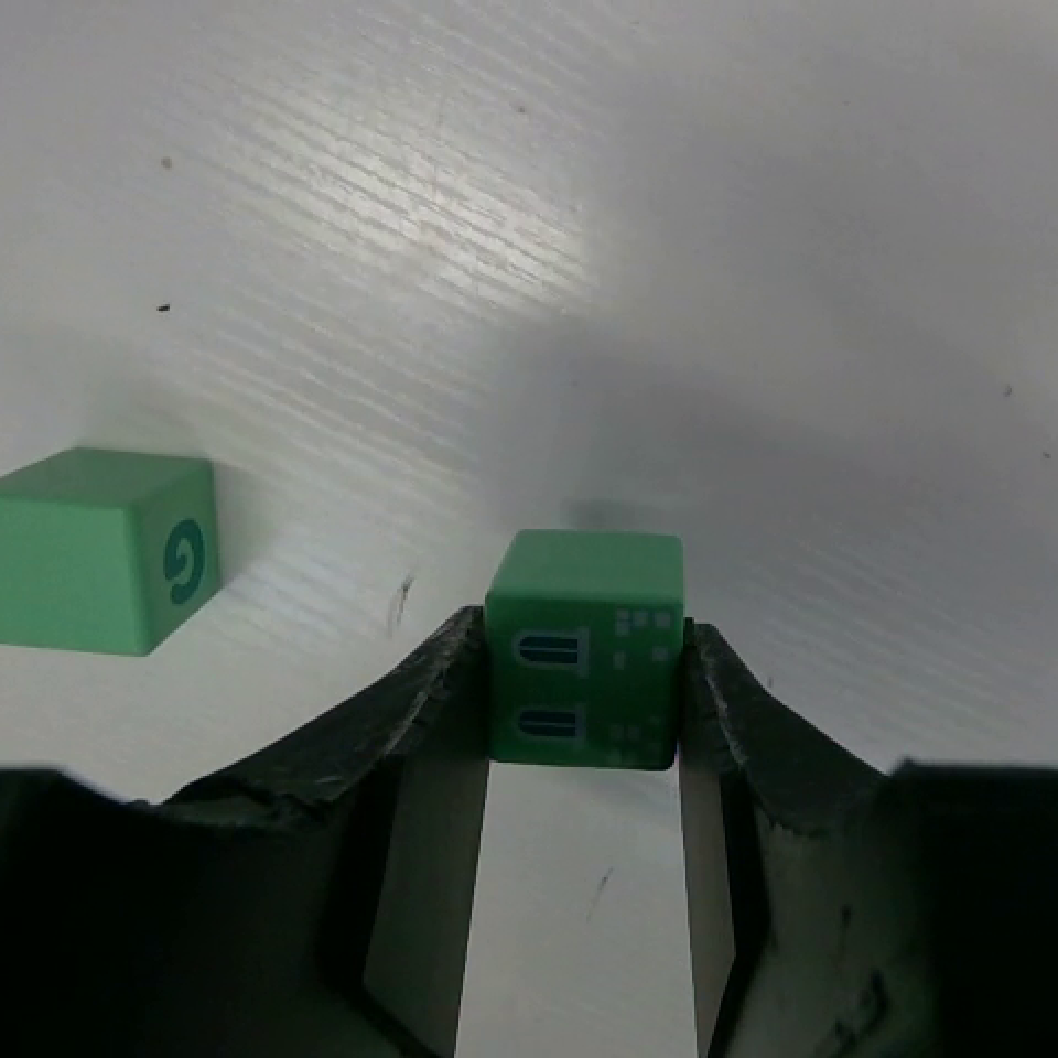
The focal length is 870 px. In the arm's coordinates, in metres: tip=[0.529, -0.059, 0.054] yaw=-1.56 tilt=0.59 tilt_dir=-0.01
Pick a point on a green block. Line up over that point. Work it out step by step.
Green block: pixel (95, 538)
Going straight down, the gripper lands at: (586, 633)
Offset right in the image ≈ -0.085 m
Offset up in the image ≈ 0.015 m
Image right, in the arm's axes = (cos(yaw), sin(yaw)) = (cos(-1.56), sin(-1.56)) = (0.011, -1.000)
Image up, in the arm's axes = (-sin(yaw), cos(yaw)) = (1.000, 0.011)
Move = offset right * image right + offset up * image up = -0.085 * (0.011, -1.000) + 0.015 * (1.000, 0.011) = (0.014, 0.085) m
New position = tip + move = (0.529, -0.059) + (0.014, 0.085) = (0.543, 0.026) m
Length of the move = sqrt(0.014^2 + 0.085^2) = 0.086 m
Lined up to begin with (within 0.02 m)? 0.086 >= 0.02, so no
